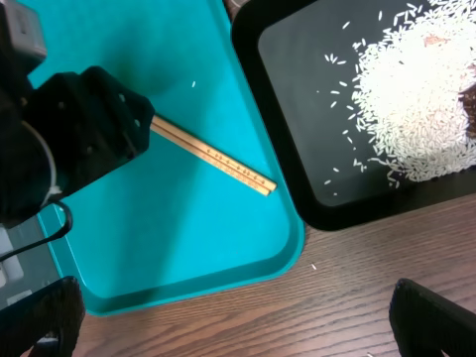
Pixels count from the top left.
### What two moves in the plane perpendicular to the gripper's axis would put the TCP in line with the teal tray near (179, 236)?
0.059m left, 0.126m down

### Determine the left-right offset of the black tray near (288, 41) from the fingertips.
0.043m right

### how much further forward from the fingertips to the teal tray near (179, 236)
~0.209m

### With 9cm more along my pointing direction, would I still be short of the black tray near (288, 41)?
yes

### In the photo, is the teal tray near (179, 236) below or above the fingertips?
above

